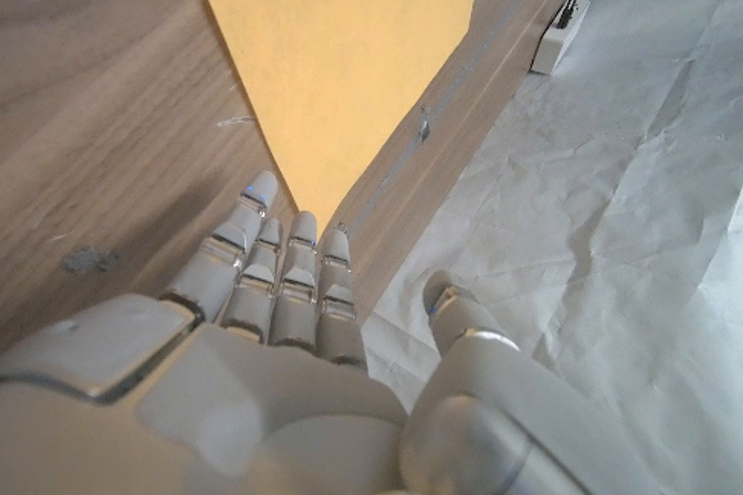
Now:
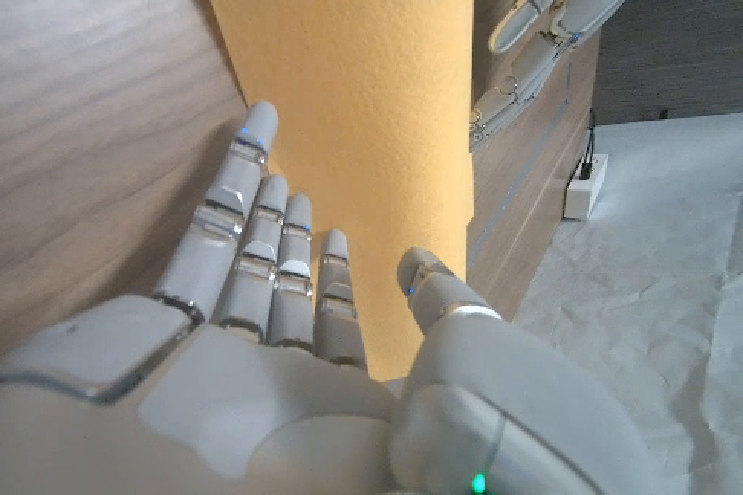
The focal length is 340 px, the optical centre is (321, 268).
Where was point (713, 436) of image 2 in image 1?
[591, 259]
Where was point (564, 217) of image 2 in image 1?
[531, 70]
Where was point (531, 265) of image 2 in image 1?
[492, 116]
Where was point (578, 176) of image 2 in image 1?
[556, 23]
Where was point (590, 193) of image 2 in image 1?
[561, 45]
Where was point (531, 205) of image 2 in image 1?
[507, 50]
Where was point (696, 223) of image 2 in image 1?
[639, 86]
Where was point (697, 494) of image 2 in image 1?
[568, 296]
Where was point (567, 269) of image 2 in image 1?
[522, 124]
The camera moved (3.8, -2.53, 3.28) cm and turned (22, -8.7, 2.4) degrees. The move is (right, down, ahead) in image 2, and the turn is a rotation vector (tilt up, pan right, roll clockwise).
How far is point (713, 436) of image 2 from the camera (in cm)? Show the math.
Match in image 1: (591, 259)
Lens distortion: small, but non-square pixels can throw off triangulation
Estimated depth ≈ 37.5 cm
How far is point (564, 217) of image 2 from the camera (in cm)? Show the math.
Match in image 1: (531, 70)
Lens distortion: small, but non-square pixels can throw off triangulation
Estimated depth ≈ 70.0 cm
